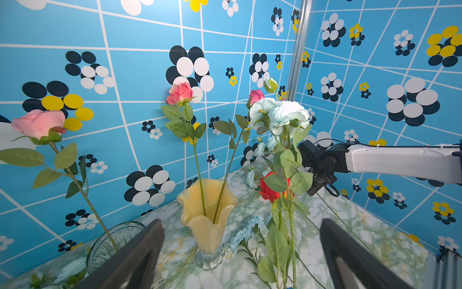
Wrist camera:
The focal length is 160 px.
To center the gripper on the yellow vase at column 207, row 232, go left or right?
My answer: left.
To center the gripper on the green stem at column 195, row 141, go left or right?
My answer: left.
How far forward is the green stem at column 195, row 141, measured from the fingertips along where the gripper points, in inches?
I'd say 14.4 inches.
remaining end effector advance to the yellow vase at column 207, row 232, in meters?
0.184 meters more.
